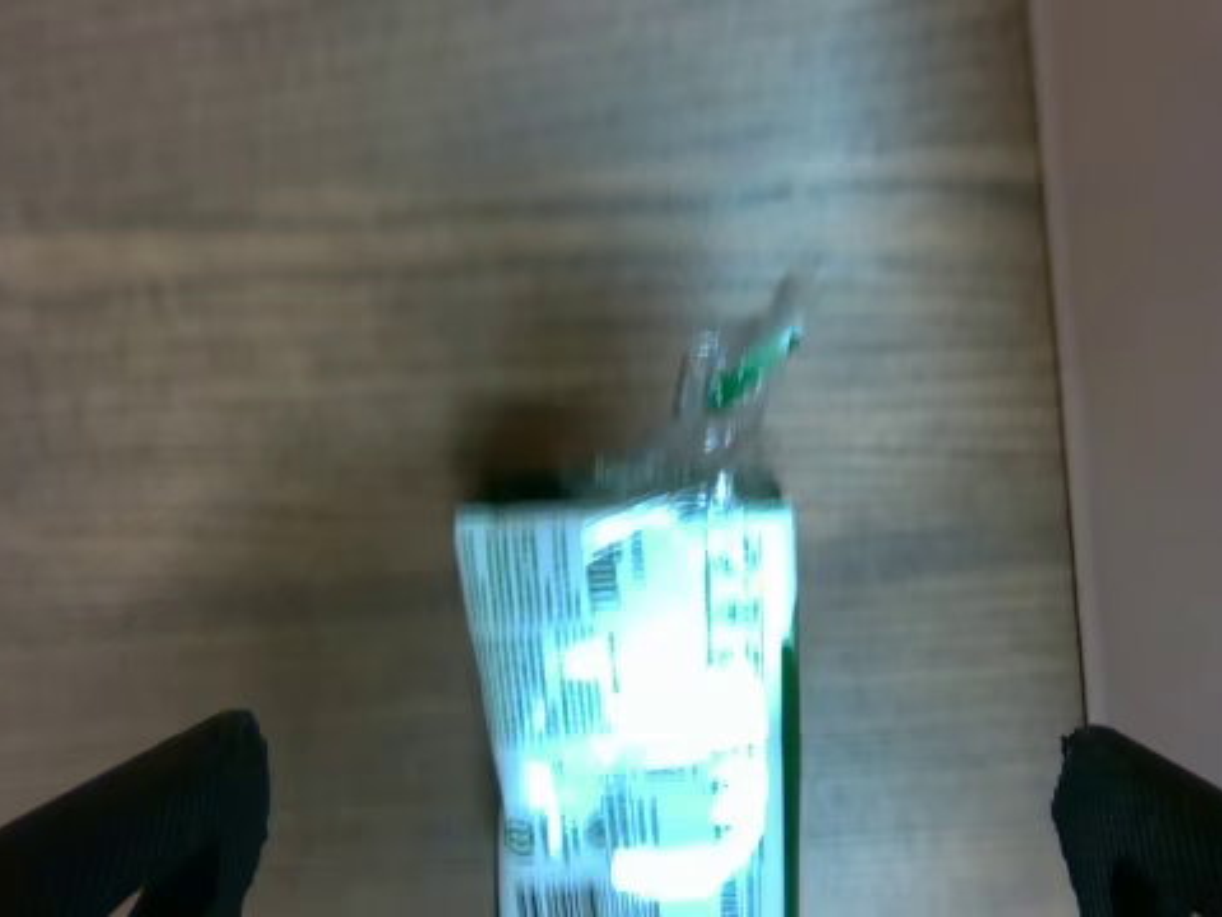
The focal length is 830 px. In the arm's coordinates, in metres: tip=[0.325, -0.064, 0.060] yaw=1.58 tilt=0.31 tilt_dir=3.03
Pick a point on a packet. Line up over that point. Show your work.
Packet: at (625, 559)
Spot straight below the gripper: (654, 626)
Error right in the picture: about -0.005 m
Error up in the picture: about 0.012 m
Picture right, in the arm's axes = (cos(yaw), sin(yaw)) = (cos(1.58), sin(1.58)) = (-0.009, 1.000)
Picture up, in the arm's axes = (-sin(yaw), cos(yaw)) = (-1.000, -0.009)
Move = error right * picture right + error up * picture up = -0.005 * (-0.009, 1.000) + 0.012 * (-1.000, -0.009) = (-0.012, -0.005) m
Goal = tip + move = (0.325, -0.064) + (-0.012, -0.005) = (0.313, -0.069) m
Length of the move = sqrt((-0.012)^2 + (-0.005)^2) = 0.013 m
Lined up before the move (within 0.02 m)? 0.013 < 0.02, so yes
